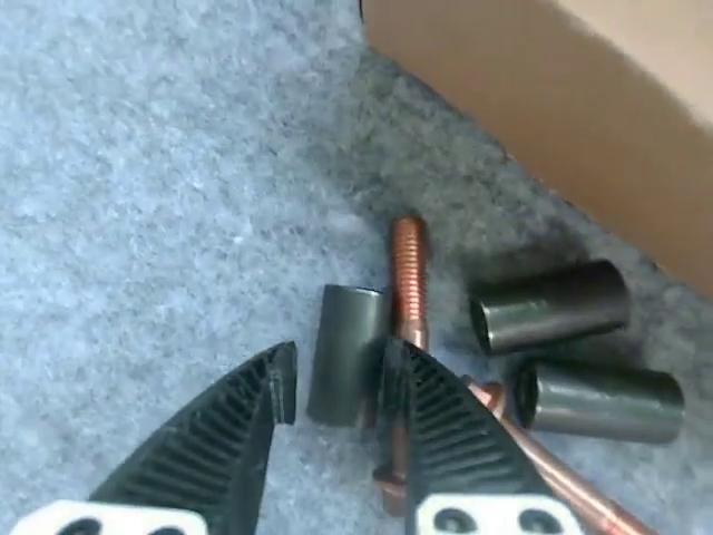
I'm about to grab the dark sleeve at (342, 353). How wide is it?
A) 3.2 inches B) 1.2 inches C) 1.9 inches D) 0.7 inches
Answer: D
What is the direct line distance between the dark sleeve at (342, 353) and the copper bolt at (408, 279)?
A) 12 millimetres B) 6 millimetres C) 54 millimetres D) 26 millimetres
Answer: D
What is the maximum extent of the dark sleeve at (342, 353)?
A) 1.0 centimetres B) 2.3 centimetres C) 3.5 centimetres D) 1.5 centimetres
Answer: C
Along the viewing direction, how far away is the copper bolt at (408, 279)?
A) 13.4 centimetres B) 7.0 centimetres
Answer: A
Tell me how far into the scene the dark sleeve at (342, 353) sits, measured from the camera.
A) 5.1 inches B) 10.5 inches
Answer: A
